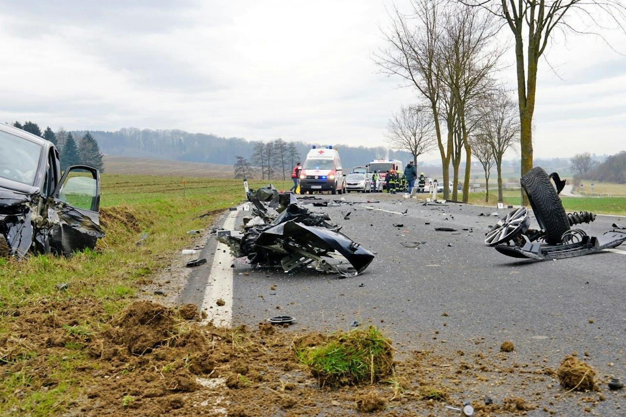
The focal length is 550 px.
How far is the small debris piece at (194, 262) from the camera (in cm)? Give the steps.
Opposite edges: (185, 265), (206, 261)
True span ≈ 27.9 cm
Span in pixels = √((206 − 185)² + (265 − 261)²) = 21 px
Distance from the camera = focal length × true span ÷ span in pixels = 550 × 27.9 ÷ 21 = 730.7 cm
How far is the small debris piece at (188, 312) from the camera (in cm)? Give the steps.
Opposite edges: (178, 311), (199, 311)
True span ≈ 15.9 cm
Span in pixels = 199 − 178 = 21 px
Distance from the camera = focal length × true span ÷ span in pixels = 550 × 15.9 ÷ 21 = 416.4 cm
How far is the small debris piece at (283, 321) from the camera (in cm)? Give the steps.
Opposite edges: (266, 320), (296, 320)
True span ≈ 22.6 cm
Span in pixels = 296 − 266 = 30 px
Distance from the camera = focal length × true span ÷ span in pixels = 550 × 22.6 ÷ 30 = 414.3 cm
